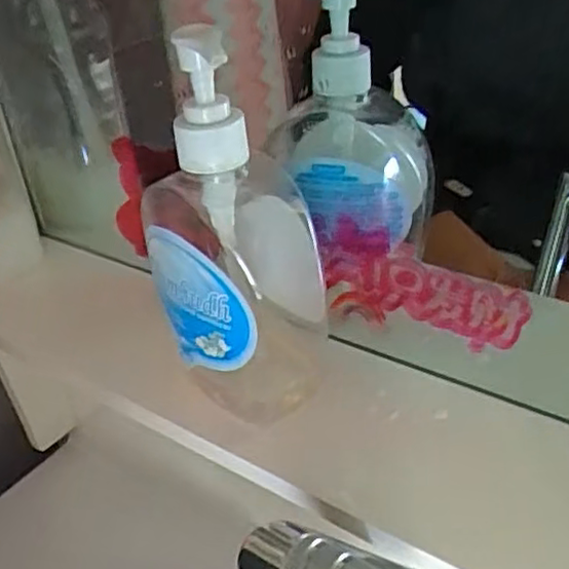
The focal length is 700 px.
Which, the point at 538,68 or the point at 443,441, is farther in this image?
the point at 538,68

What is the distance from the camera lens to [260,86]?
570 millimetres

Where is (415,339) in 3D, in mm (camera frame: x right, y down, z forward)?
(71, 30, 378)

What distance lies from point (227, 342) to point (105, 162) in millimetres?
260

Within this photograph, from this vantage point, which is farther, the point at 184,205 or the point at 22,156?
the point at 22,156

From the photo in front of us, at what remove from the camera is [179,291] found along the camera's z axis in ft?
1.053

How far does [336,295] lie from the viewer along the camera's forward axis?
376mm

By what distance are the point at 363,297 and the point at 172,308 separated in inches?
3.98

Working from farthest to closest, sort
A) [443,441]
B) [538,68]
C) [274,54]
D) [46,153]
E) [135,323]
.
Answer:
1. [538,68]
2. [274,54]
3. [46,153]
4. [135,323]
5. [443,441]

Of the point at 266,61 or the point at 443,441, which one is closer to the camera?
the point at 443,441

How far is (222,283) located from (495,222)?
417mm

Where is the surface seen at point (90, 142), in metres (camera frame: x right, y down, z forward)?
(-0.145, -0.107, 0.520)

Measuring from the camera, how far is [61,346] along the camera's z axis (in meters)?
0.422

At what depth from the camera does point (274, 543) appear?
0.744ft

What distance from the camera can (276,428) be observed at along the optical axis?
1.112 feet

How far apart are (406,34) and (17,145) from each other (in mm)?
364

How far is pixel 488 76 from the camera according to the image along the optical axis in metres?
0.743

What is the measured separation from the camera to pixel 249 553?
230 millimetres

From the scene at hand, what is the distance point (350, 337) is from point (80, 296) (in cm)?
18.6

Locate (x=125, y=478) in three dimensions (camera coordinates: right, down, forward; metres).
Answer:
(-0.144, 0.176, 0.630)

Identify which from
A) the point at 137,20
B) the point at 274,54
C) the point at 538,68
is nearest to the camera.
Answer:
the point at 274,54

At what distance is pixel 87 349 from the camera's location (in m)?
0.415

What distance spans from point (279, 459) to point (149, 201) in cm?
14.0
